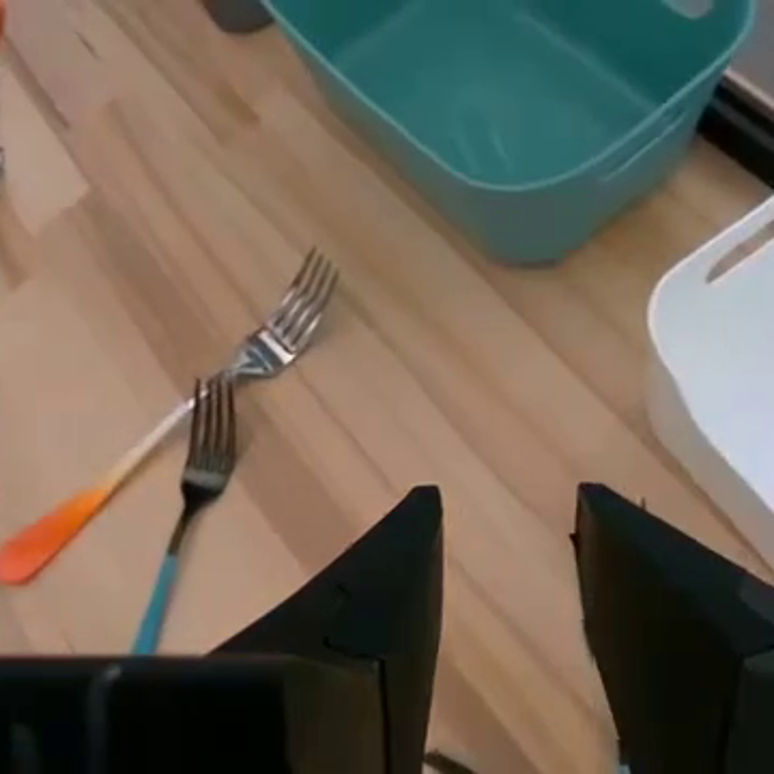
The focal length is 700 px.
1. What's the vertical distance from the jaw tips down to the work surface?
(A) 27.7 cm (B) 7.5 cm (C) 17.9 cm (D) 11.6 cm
(C) 17.9 cm
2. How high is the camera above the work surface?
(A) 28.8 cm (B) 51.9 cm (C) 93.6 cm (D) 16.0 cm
(A) 28.8 cm
